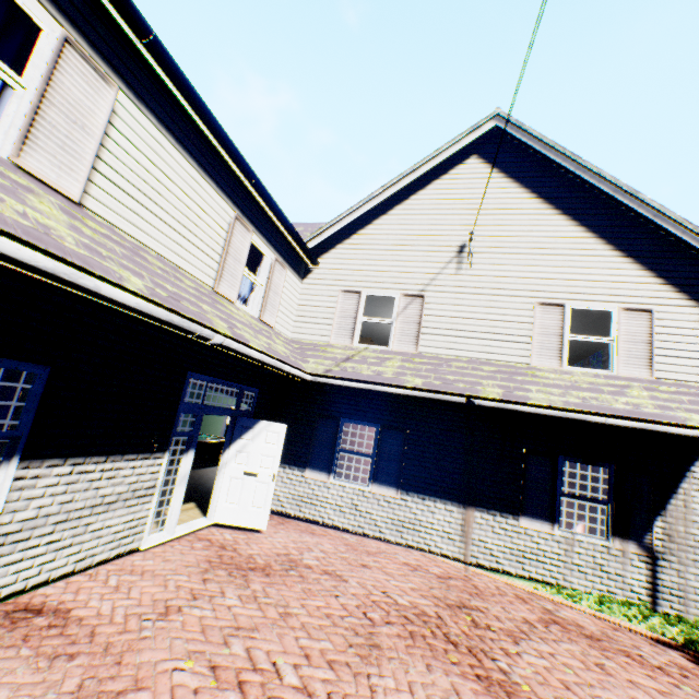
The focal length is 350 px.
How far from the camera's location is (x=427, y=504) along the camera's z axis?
26.5ft

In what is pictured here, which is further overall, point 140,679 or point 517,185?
point 517,185

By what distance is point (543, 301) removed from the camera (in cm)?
844

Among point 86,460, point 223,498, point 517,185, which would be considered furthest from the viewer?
point 517,185

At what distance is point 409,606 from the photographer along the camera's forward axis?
17.2ft

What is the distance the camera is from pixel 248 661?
11.7ft

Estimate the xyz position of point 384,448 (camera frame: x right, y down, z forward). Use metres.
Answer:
(0.87, 2.43, 8.58)

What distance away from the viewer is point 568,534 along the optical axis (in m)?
7.25

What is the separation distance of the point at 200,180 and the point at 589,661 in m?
9.02

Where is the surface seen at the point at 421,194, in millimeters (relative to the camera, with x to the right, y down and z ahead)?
(2040, -4408, 9969)

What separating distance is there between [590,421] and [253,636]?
6335 mm

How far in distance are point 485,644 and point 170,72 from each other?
342 inches

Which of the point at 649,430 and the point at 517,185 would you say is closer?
the point at 649,430

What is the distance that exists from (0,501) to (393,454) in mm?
6819

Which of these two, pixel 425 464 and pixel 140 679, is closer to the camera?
pixel 140 679

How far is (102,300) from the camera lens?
3260 millimetres

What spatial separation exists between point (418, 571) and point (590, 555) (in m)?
3.58

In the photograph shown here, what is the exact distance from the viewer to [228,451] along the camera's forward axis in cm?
765

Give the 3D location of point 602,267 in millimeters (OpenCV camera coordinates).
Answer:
(6002, -1958, 8297)

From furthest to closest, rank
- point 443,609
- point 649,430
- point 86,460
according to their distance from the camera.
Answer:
point 649,430 > point 443,609 > point 86,460

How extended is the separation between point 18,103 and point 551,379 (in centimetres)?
932

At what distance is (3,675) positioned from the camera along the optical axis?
2969mm

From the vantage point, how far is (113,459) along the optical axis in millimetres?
4996
